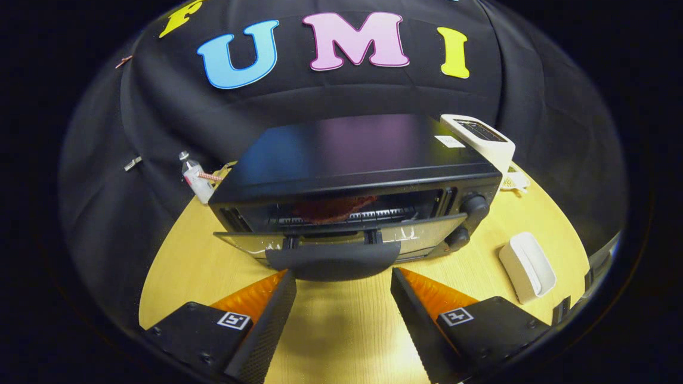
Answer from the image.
the spot at (417, 65) z distance from camera	57.6 centimeters
the pale yellow wood-grain worktop near (340, 330)–the spot at (220, 142) distance	86.5 centimeters
the spot at (417, 65) / the black boxy toaster oven near (358, 169) distance	73.9 centimeters
depth of the pale yellow wood-grain worktop near (340, 330)	19.4 centimeters
closer to camera (the spot at (471, 207) vs the spot at (220, 142))	The spot at (471, 207)
distance camera to the black boxy toaster oven near (358, 169)	17.9 centimeters
